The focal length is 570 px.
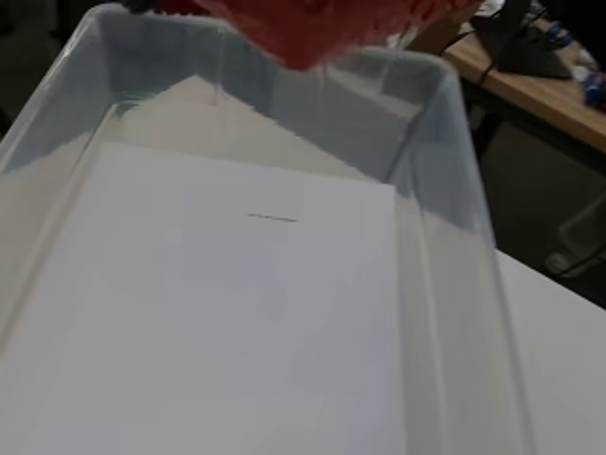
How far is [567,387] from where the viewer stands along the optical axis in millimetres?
541

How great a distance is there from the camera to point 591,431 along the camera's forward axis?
0.515 meters

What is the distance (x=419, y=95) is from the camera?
0.460 m

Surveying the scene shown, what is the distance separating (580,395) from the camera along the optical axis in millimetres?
538

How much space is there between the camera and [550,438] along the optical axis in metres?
0.503

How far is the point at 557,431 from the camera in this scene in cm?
50.9

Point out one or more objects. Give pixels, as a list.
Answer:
- flat white block (218, 304)
- box (438, 156)
